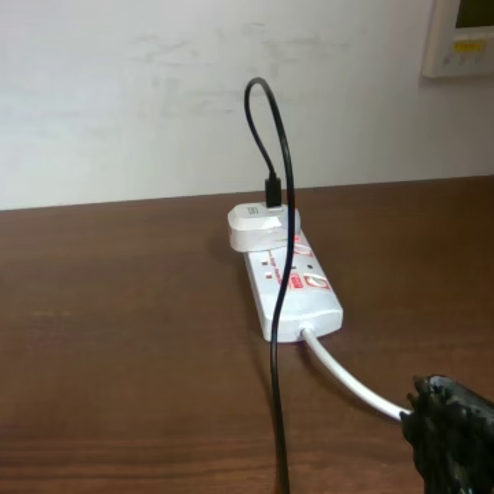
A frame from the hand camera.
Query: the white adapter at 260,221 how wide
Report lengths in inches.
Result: around 2.1 inches
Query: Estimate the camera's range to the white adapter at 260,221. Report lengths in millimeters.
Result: around 423 millimeters
